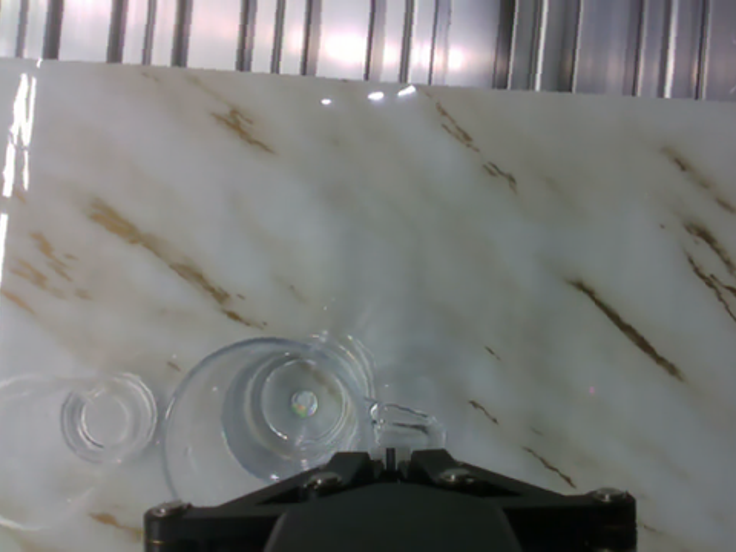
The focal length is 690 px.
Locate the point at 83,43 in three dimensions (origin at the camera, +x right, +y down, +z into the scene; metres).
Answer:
(-0.174, -0.142, 0.435)

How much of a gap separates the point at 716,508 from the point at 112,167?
420 mm

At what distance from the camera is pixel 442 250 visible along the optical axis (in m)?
0.421

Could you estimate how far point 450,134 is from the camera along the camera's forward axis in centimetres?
42.2

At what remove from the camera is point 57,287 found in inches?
16.99

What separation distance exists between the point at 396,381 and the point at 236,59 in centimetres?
22.1

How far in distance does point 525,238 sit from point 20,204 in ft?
1.008

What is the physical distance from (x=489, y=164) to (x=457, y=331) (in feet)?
0.342

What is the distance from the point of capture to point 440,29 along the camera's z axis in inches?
16.83

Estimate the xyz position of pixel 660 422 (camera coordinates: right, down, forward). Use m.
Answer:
(0.177, 0.089, 0.413)

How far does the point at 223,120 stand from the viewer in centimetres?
42.9

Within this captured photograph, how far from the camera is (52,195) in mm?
433

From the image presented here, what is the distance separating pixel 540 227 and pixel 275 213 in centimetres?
16.2

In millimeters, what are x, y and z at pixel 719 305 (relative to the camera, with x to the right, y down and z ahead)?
(214, 18, 412)

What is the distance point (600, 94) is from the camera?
0.421 metres

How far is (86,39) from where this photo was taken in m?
0.435

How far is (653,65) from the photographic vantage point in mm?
420

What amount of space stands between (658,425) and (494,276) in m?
0.134
